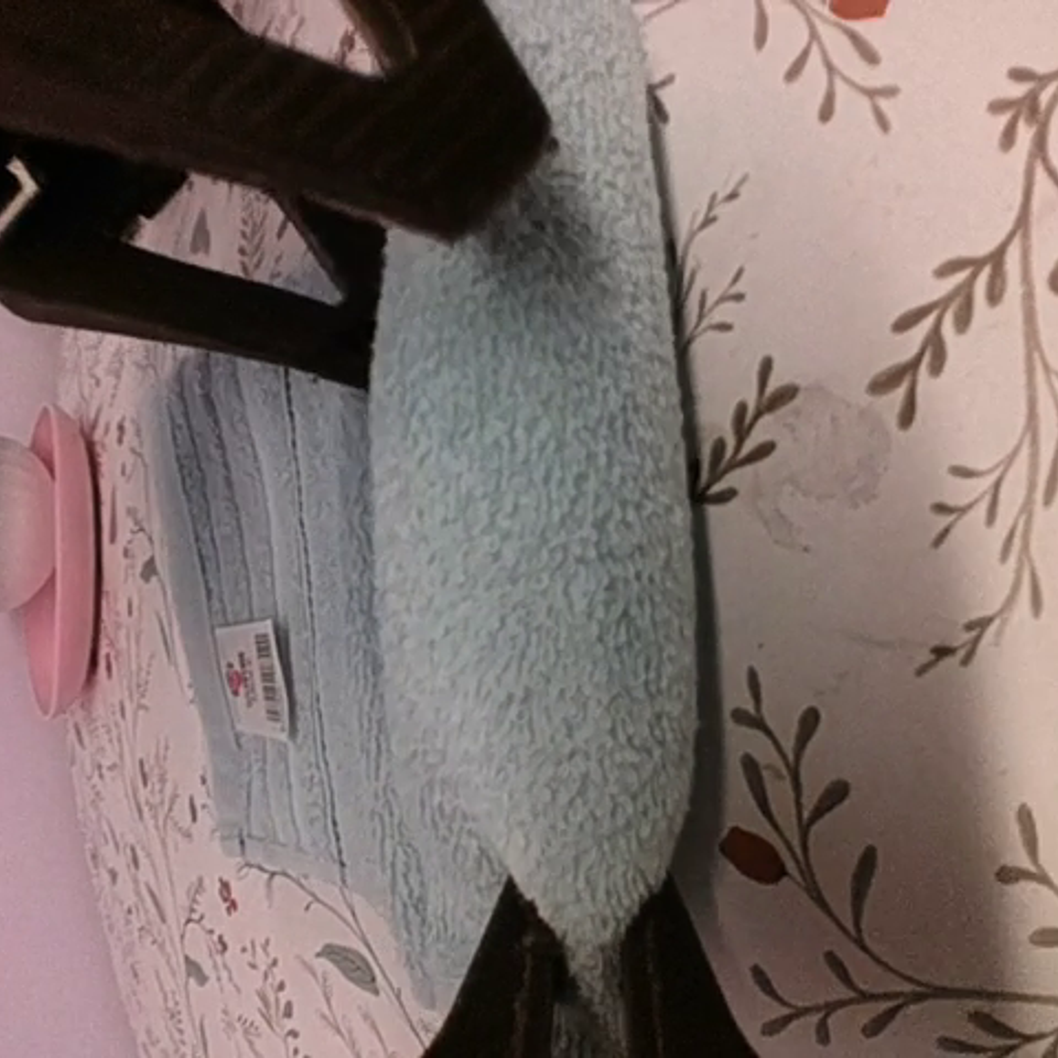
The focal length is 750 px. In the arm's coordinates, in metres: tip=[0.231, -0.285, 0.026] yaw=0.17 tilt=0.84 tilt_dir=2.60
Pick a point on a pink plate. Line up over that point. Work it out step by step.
Pink plate: at (58, 618)
Going straight down, the gripper lands at: (686, 851)
Error right in the picture ≈ -0.359 m
Error up in the picture ≈ 0.014 m
Picture right, in the arm's axes = (cos(yaw), sin(yaw)) = (cos(0.17), sin(0.17)) = (0.986, 0.169)
Picture up, in the arm's axes = (-sin(yaw), cos(yaw)) = (-0.169, 0.986)
Move = error right × picture right + error up × picture up = -0.359 × (0.986, 0.169) + 0.014 × (-0.169, 0.986) = (-0.356, -0.047) m
New position = tip + move = (0.231, -0.285) + (-0.356, -0.047) = (-0.125, -0.332) m
Length of the move = √((-0.356)² + (-0.047)²) = 0.359 m
Lined up before moving (within 0.02 m)? 0.359 ≥ 0.02, so no
